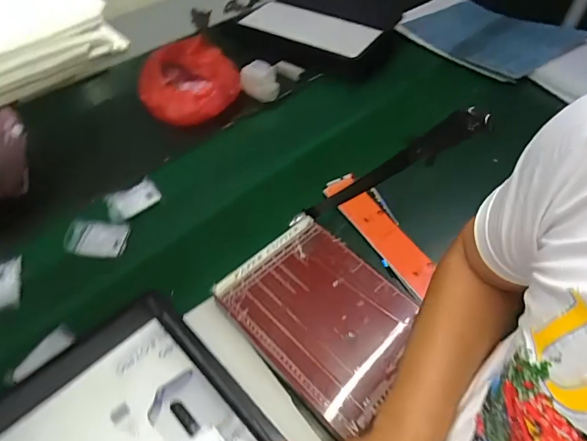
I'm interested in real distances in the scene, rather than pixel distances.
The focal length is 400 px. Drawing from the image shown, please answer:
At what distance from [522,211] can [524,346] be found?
0.312 ft

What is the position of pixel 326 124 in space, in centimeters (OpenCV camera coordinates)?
(9.1, -26.7, 112.3)

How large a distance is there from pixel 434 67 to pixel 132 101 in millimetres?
857

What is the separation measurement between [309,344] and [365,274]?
0.570 feet

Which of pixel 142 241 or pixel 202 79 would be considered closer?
pixel 142 241

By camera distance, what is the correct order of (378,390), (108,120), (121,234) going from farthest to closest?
(108,120) → (121,234) → (378,390)

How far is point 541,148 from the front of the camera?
0.28 metres

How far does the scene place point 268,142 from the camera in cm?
113.0

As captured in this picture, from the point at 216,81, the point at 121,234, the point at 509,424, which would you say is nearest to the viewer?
the point at 509,424

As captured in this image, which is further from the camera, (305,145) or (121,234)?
(305,145)

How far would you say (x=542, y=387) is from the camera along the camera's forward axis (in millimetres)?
240

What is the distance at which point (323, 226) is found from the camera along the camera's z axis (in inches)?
32.03

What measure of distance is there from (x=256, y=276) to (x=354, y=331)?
0.20m

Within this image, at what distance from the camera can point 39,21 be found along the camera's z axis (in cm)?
66.0

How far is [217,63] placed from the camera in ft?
3.59

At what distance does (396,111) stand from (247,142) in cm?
43.1

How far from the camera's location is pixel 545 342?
0.805 feet

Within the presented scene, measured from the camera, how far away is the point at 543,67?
3.773 feet

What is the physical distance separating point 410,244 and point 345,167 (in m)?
0.39

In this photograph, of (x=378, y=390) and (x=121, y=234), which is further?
(x=121, y=234)

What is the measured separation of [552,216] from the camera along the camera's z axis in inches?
10.09

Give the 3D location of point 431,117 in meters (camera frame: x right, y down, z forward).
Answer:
(0.388, -0.290, 1.132)

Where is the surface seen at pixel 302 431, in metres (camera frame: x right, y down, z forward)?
(0.016, 0.349, 0.664)
